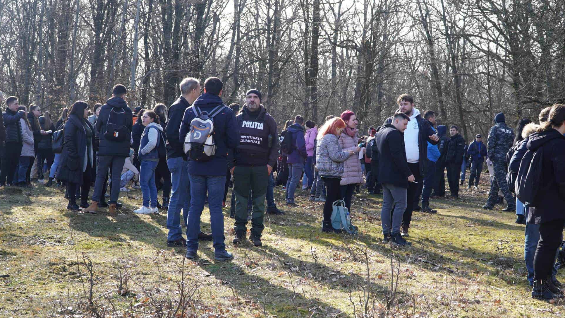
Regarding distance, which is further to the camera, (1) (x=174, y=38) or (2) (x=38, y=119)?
(1) (x=174, y=38)

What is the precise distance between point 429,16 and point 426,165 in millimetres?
15068

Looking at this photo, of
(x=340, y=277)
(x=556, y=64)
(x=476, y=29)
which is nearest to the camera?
(x=340, y=277)

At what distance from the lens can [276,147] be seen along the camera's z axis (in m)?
7.05

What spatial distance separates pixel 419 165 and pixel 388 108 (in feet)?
56.2

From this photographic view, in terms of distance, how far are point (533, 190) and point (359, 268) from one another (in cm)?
218

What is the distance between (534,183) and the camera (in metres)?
5.01

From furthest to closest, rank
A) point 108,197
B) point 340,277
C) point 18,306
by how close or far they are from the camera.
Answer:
1. point 108,197
2. point 340,277
3. point 18,306

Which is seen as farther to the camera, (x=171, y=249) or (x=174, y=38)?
(x=174, y=38)

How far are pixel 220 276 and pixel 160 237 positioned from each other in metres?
2.27

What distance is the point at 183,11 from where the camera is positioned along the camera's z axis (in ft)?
71.5

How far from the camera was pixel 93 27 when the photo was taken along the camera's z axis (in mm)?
24662

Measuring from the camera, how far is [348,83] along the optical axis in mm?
24000

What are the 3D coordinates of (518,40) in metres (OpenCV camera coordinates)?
(7.06, -3.54, 15.09)

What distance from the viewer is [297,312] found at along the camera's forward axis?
14.8ft

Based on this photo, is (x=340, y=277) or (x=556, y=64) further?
(x=556, y=64)

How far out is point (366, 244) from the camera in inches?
297

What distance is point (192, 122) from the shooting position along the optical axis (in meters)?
5.74

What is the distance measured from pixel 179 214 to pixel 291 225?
272cm

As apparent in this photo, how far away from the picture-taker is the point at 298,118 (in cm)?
1276

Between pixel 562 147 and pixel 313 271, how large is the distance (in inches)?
116

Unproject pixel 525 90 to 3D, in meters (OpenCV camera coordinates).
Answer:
(7.37, -2.07, 15.28)

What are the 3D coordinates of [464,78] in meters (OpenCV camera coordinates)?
(10.32, -4.58, 28.54)
